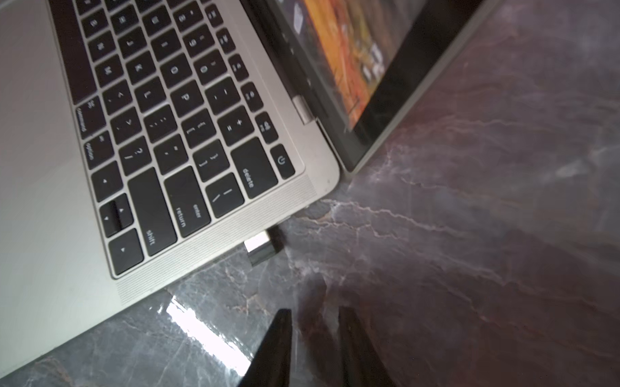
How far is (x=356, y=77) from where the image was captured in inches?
2.88

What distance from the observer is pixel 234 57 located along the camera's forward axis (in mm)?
127

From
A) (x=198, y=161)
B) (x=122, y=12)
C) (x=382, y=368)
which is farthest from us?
(x=122, y=12)

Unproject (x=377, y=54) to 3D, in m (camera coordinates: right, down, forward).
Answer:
(0.019, -0.036, 0.062)

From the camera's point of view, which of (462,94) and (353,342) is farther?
(462,94)

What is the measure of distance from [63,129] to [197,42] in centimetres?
9.2

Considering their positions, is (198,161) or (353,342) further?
(198,161)

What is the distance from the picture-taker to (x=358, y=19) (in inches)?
2.47

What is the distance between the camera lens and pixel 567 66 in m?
0.11

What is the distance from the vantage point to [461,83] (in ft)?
0.37

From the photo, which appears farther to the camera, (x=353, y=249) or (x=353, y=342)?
(x=353, y=249)

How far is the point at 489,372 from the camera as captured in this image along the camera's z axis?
3.70 inches

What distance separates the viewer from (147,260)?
113 millimetres

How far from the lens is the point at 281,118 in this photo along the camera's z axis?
0.383 ft

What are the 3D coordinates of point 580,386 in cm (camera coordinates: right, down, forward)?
(10.6, 7.0, 8.9)

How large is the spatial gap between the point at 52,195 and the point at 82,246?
36mm

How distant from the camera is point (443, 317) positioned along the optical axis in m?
0.10

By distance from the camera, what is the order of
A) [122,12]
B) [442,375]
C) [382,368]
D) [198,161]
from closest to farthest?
[382,368] < [442,375] < [198,161] < [122,12]

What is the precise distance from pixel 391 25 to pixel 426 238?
8.4 centimetres

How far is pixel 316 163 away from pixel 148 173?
3.50 inches

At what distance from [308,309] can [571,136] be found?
0.471 ft

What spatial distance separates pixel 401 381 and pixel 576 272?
0.09 meters

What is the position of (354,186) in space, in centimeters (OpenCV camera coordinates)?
(2.2, -0.4, 11.3)
